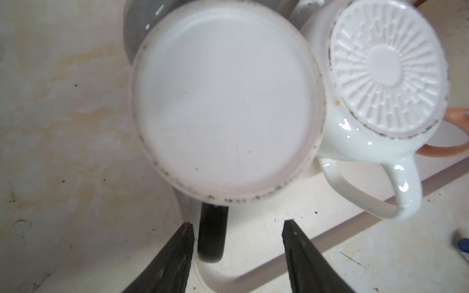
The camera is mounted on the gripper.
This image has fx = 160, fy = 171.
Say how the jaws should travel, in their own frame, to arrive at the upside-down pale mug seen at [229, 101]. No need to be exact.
0 in to the left, then 3 in up, then 0 in back.

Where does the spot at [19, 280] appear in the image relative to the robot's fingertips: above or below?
Below.

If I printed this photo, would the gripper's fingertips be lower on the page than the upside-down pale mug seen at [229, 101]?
Yes.

